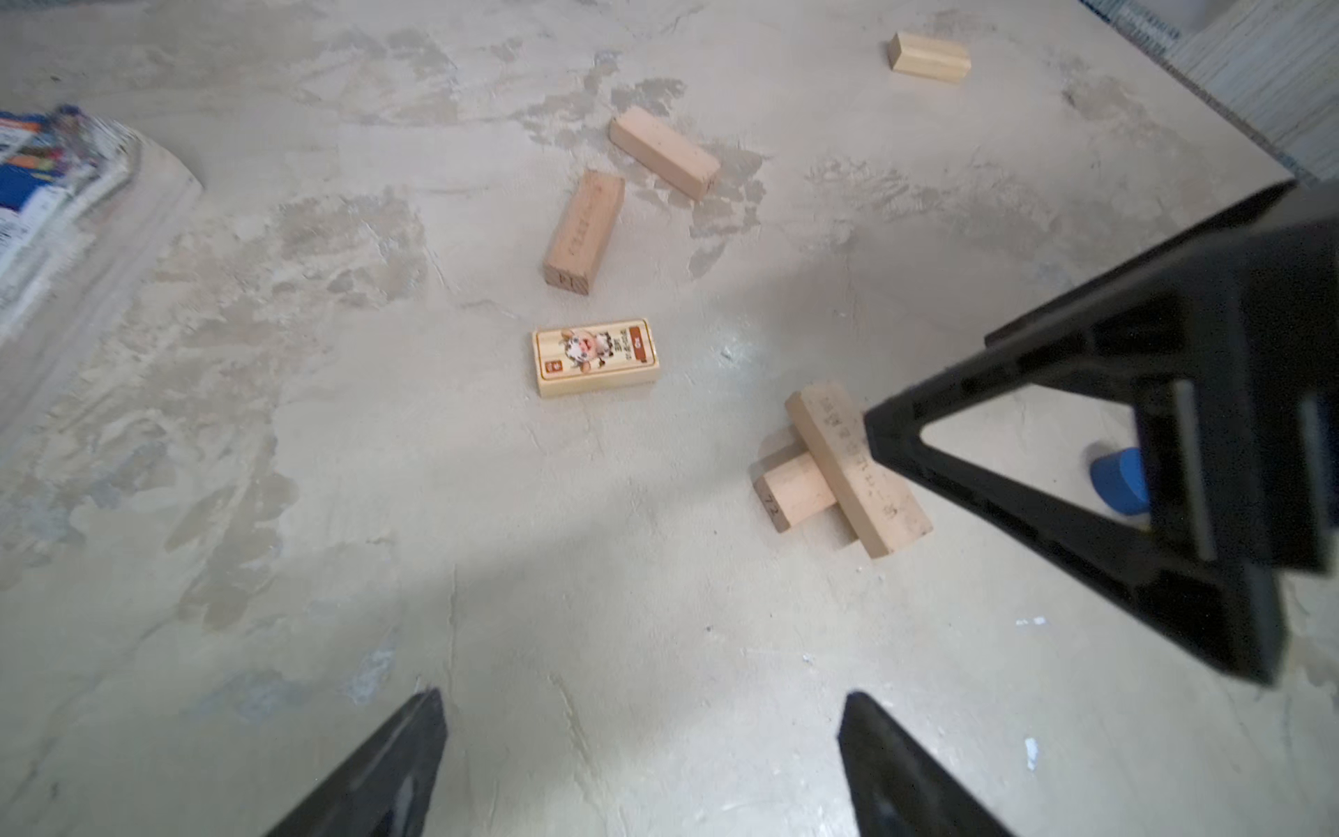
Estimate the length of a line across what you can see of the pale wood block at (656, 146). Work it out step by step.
True size ≈ 7.6 cm
Opposite edges: (615, 118), (712, 184)
Size in pixels = √((712 - 615)² + (184 - 118)²) = 117 px
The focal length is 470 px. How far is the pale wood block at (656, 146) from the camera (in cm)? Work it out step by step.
Distance from the camera = focal length × true size / size in pixels = 470 × 7.6 / 117 = 30.5 cm
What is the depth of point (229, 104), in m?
0.29
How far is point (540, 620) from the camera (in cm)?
19.4
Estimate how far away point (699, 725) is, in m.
0.18
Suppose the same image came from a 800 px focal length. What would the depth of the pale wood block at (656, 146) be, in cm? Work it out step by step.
Distance from the camera = focal length × true size / size in pixels = 800 × 7.6 / 117 = 52.0 cm
